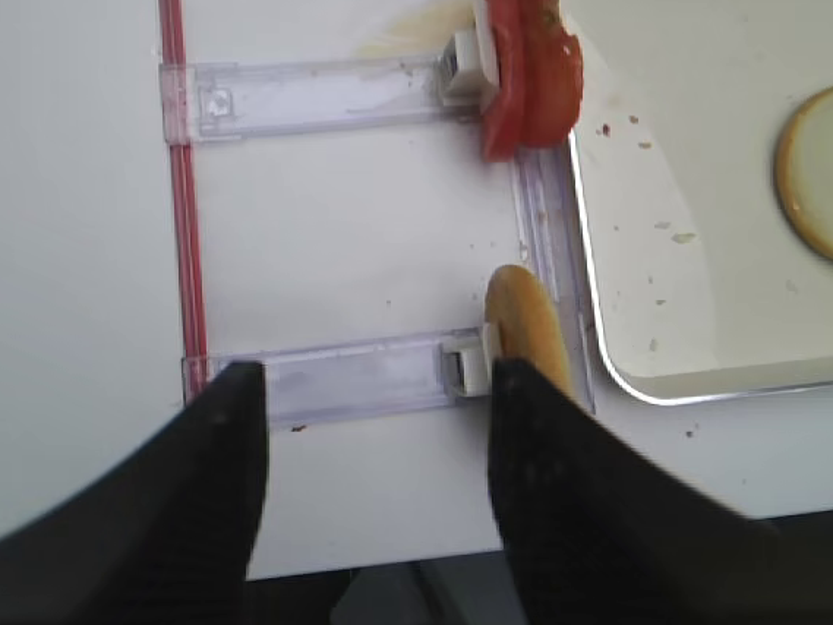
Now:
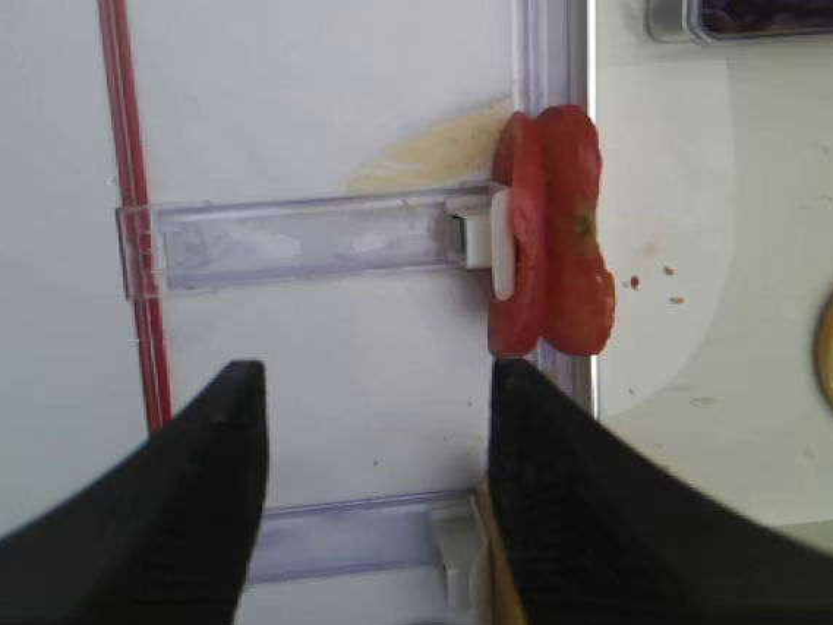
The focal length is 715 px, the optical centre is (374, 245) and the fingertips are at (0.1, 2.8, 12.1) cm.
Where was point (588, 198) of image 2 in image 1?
out of view
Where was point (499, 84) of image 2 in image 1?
out of view
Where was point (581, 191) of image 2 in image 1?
out of view
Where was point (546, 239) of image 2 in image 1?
[522, 33]
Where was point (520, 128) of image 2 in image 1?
out of view
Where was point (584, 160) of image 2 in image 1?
out of view
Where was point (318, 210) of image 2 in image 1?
[330, 70]
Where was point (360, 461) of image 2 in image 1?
[373, 301]
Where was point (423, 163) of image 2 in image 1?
[417, 36]
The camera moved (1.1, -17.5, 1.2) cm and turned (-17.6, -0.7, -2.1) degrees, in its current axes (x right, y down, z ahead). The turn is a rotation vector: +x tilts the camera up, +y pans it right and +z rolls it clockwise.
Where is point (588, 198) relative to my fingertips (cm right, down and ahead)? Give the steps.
In image 1: out of view, so can't triangulate
Depth by eye ≈ 24.8 cm
Right of the camera = (x - centre x) · depth / focal length = (588 - 374) · 24.8 / 715 = 7.4 cm
Down from the camera = (y - centre y) · depth / focal length = (198 - 245) · 24.8 / 715 = -1.6 cm
Offset = (right, down, depth) - fingertips = (7.4, -1.6, 24.8) - (0.1, 2.8, 12.1) = (7.3, -4.4, 12.7) cm
Would closing now pinch that exact spot? no
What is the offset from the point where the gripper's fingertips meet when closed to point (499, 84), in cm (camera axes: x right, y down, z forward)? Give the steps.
In image 1: out of view, so can't triangulate
Depth by eye ≈ 29.7 cm
Right of the camera = (x - centre x) · depth / focal length = (499 - 374) · 29.7 / 715 = 5.2 cm
Down from the camera = (y - centre y) · depth / focal length = (84 - 245) · 29.7 / 715 = -6.7 cm
Offset = (right, down, depth) - fingertips = (5.2, -6.7, 29.7) - (0.1, 2.8, 12.1) = (5.1, -9.5, 17.6) cm
Would closing now pinch that exact spot? no
